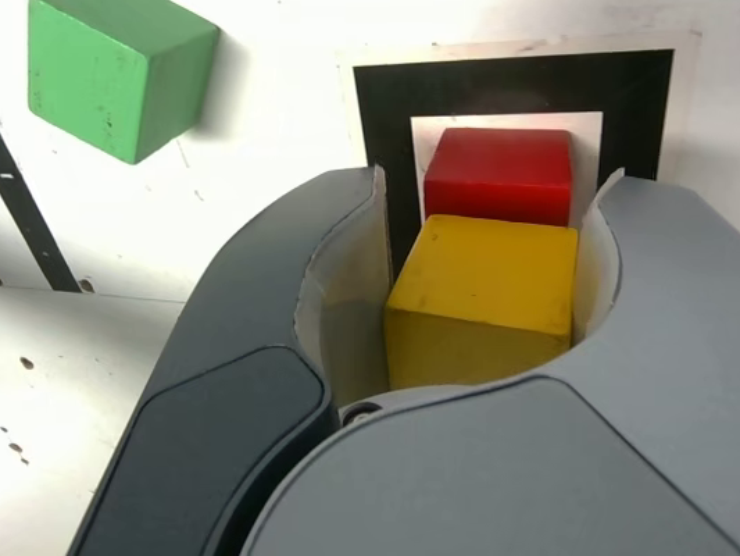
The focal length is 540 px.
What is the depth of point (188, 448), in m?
0.06
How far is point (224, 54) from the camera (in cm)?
19.2
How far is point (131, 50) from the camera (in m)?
0.16
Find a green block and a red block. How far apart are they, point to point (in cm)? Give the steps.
Green block: pixel (120, 56), depth ≈ 15.8 cm
Red block: pixel (500, 174), depth ≈ 15.1 cm
Difference across the image ≈ 11.5 cm
Depth difference = 15.8 - 15.1 = 0.7 cm
Straight-line distance = √(difference across the image² + depth difference²) = √(11.5² + 0.7²) = 11.5 cm
